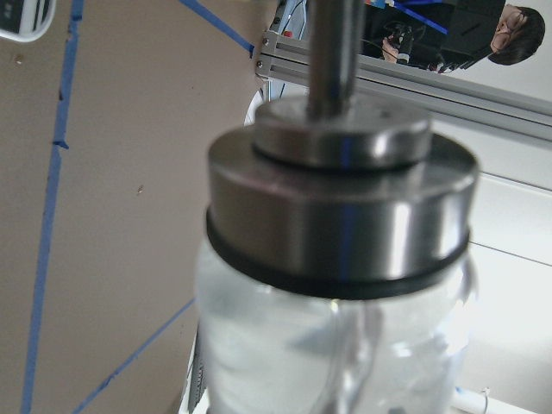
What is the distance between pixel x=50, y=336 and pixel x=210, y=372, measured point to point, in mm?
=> 135 millimeters.
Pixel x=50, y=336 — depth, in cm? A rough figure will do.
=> 31 centimeters.
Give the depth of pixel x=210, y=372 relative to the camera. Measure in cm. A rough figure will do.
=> 29 centimeters.
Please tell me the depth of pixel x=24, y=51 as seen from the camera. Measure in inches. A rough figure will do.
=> 8 inches.
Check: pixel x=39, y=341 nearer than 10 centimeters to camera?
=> No.
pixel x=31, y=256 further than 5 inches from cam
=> Yes.
